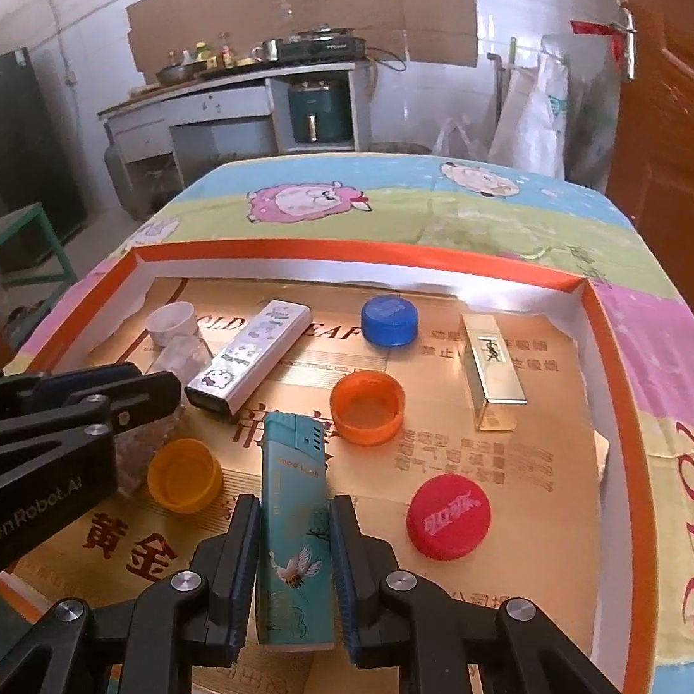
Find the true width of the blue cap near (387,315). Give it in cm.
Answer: About 2.8 cm, judging by the image.
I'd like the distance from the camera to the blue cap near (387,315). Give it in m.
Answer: I'd estimate 0.186 m.
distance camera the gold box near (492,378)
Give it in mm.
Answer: Its depth is about 143 mm.
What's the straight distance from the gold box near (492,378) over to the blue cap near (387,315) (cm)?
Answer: About 6.5 cm, straight-line.
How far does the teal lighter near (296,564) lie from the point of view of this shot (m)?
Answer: About 0.111 m.
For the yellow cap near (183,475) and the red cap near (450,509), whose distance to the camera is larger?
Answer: The yellow cap, I'd say.
